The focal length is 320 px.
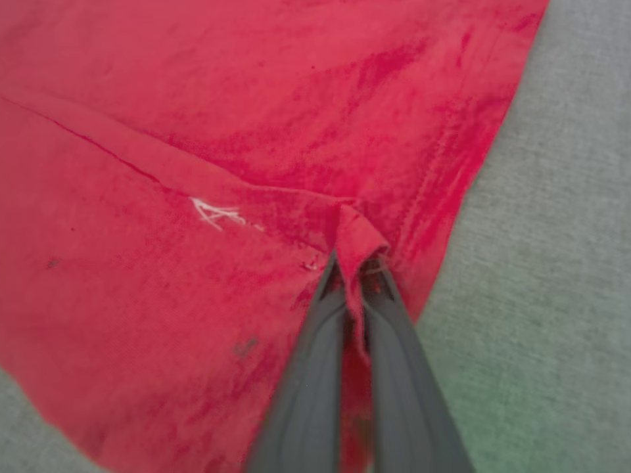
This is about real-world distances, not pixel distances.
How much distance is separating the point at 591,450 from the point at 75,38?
0.852 ft

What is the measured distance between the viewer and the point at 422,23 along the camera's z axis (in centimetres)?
13.0

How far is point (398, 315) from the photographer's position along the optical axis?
7.4cm

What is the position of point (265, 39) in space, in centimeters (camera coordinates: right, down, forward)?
(-2.2, -8.7, 14.1)

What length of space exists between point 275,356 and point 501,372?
6.7 centimetres

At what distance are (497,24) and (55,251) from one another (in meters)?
0.195

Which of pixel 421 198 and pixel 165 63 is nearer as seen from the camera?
pixel 421 198

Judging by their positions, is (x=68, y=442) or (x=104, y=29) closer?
(x=68, y=442)

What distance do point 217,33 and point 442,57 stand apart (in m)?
0.099

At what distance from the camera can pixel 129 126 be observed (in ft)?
0.436

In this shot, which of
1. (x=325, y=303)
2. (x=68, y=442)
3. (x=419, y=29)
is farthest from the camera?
(x=419, y=29)

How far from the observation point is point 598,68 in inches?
4.71

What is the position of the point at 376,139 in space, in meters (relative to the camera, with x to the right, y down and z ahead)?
(0.022, -0.036, 0.116)

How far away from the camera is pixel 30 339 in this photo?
0.363ft

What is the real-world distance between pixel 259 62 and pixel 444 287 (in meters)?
0.117

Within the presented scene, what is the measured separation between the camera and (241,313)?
10.3 centimetres

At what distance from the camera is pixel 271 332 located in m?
0.099

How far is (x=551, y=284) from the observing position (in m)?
0.095

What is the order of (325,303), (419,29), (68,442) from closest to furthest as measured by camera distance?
(325,303), (68,442), (419,29)

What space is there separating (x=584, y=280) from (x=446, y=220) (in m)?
0.048

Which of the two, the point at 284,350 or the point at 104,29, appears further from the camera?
the point at 104,29

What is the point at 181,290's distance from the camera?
110 mm

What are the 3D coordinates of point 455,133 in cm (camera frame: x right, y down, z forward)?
(5.1, -3.8, 11.3)
